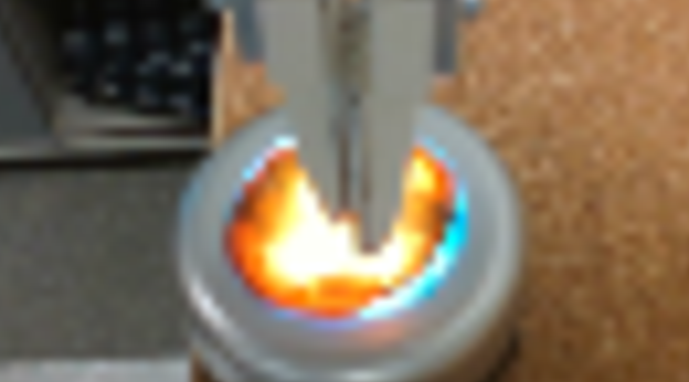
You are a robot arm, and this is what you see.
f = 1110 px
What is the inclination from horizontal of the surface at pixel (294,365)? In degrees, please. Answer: 39 deg.
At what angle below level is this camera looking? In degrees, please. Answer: 55 deg.
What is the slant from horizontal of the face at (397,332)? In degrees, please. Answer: 25 deg.
